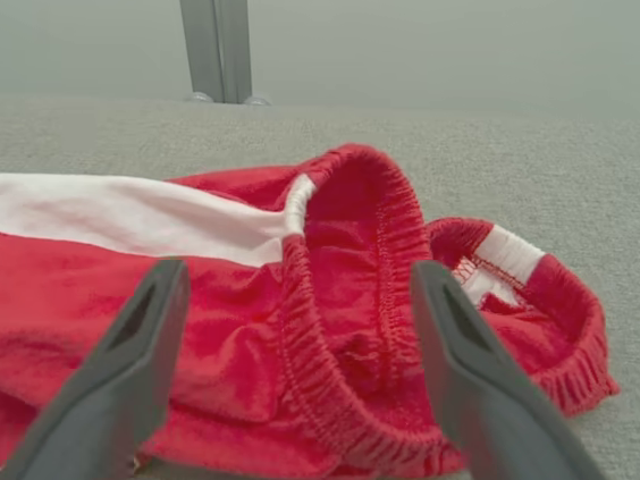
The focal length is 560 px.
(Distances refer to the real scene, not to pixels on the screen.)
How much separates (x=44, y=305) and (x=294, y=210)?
0.250 ft

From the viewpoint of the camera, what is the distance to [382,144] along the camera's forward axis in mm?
326

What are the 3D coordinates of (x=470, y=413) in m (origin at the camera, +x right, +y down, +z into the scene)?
(0.021, 0.024, 0.080)

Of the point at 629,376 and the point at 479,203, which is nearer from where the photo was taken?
the point at 629,376

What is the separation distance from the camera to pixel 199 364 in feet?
0.50

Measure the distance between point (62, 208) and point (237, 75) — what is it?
1.682 ft

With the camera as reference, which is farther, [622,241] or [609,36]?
[609,36]

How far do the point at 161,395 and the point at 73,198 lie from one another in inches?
4.41

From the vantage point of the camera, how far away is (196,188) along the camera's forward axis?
194 mm

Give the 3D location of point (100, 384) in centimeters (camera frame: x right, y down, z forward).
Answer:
(-3.1, 2.0, 7.7)

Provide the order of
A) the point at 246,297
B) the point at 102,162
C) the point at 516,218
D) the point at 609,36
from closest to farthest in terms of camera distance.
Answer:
the point at 246,297, the point at 516,218, the point at 102,162, the point at 609,36

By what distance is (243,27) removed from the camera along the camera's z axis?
2.040ft

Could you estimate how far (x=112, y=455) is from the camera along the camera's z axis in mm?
73

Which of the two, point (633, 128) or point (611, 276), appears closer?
point (611, 276)

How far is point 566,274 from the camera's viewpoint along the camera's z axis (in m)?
0.20

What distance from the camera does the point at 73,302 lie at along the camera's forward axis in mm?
158

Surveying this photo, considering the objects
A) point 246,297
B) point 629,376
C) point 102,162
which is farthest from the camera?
point 102,162

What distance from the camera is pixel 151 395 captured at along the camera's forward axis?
8.5 cm

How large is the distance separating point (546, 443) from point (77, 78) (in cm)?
71.6

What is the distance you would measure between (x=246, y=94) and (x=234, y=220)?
0.53 metres

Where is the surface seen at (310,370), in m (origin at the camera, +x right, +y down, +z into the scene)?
(-0.003, 0.033, 0.144)

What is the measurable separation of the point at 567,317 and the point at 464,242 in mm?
42

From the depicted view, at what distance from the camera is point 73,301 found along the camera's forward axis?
15.8 centimetres
